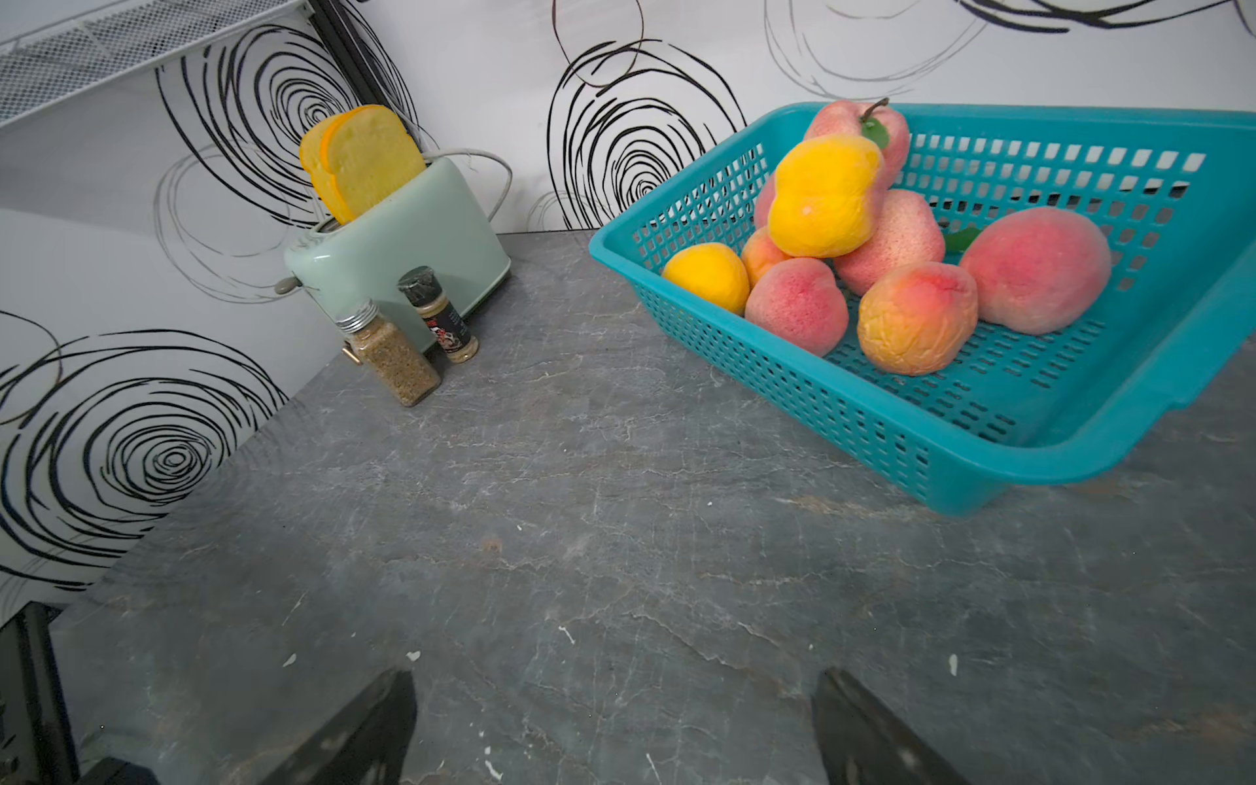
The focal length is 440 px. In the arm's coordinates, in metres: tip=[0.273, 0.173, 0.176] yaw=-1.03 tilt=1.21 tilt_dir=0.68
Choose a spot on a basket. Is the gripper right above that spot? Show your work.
Basket: at (1040, 407)
Where the gripper would land: (742, 732)
Error right in the image ≈ 0.206 m
Error up in the image ≈ 0.147 m
Image right, in the arm's axes = (cos(yaw), sin(yaw)) = (cos(-1.03), sin(-1.03)) = (0.515, -0.857)
Image up, in the arm's axes = (-sin(yaw), cos(yaw)) = (0.857, 0.515)
Move = error right × image right + error up × image up = 0.206 × (0.515, -0.857) + 0.147 × (0.857, 0.515) = (0.232, -0.101) m
New position = tip + move = (0.273, 0.173) + (0.232, -0.101) = (0.505, 0.072) m
Length of the move = √(0.232² + (-0.101)²) = 0.253 m
Lined up (within 0.02 m)? 0.253 ≥ 0.02, so no
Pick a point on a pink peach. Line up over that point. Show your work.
Pink peach: at (1040, 257)
Where the gripper would land: (742, 732)
Error right in the image ≈ 0.221 m
Error up in the image ≈ 0.205 m
Image right, in the arm's axes = (cos(yaw), sin(yaw)) = (cos(-1.03), sin(-1.03)) = (0.515, -0.857)
Image up, in the arm's axes = (-sin(yaw), cos(yaw)) = (0.857, 0.515)
Move = error right × image right + error up × image up = 0.221 × (0.515, -0.857) + 0.205 × (0.857, 0.515) = (0.289, -0.084) m
New position = tip + move = (0.273, 0.173) + (0.289, -0.084) = (0.562, 0.089) m
Length of the move = √(0.289² + (-0.084)²) = 0.301 m
Lined up before the move (within 0.02 m)? 0.301 ≥ 0.02, so no
